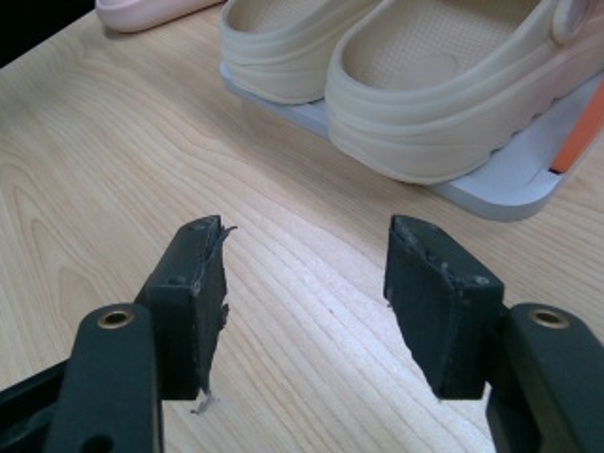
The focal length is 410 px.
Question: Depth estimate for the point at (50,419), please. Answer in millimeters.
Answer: Approximately 60 millimeters.

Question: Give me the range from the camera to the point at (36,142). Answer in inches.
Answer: The depth is 12.9 inches.

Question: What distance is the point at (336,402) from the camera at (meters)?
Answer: It's about 0.170 meters away.

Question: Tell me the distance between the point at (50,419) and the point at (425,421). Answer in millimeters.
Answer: Looks like 140 millimeters.

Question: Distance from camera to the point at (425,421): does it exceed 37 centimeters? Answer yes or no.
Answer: no

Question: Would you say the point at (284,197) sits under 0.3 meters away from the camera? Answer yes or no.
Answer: yes

